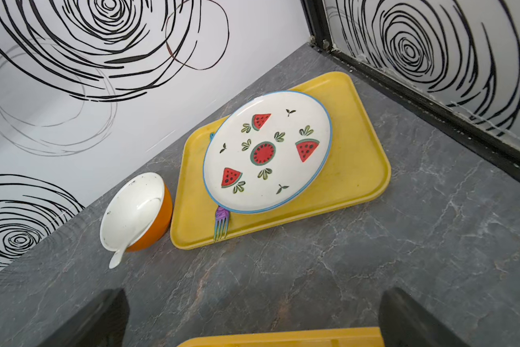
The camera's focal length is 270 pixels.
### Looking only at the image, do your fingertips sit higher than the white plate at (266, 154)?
no

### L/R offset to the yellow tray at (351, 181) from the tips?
4.6 inches to the right

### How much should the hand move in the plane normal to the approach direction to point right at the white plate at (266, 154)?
0.7 inches to the right and 3.8 inches down

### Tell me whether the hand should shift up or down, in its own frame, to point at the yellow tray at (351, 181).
down

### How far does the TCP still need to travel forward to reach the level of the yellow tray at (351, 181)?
about 8.3 inches

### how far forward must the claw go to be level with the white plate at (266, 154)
about 11.4 inches

